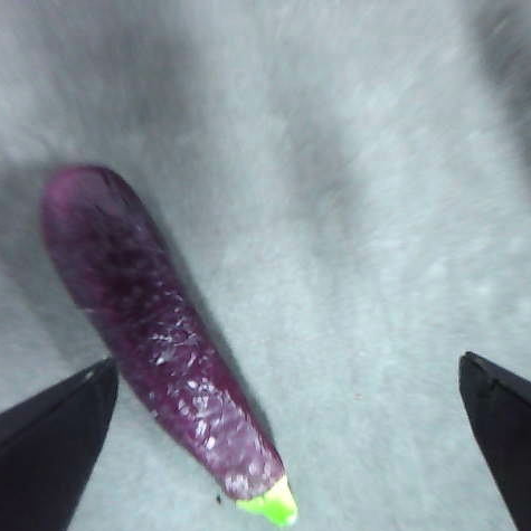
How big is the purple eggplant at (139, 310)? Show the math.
Physical span ≈ 15.4 cm
Endpoints: (64, 169), (246, 509)
Apparent span = √((246 − 64)² + (509 − 169)²) = 386 px
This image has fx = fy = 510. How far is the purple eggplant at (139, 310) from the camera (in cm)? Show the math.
Distance = focal length × physical span / apparent span = 510 × 15.4 / 386 = 20.3 cm
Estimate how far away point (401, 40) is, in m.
0.270
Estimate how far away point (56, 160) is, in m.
0.219
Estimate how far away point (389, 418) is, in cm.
24.7
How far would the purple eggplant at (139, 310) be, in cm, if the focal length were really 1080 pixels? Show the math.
Distance = focal length × physical span / apparent span = 1080 × 15.4 / 386 = 43.1 cm
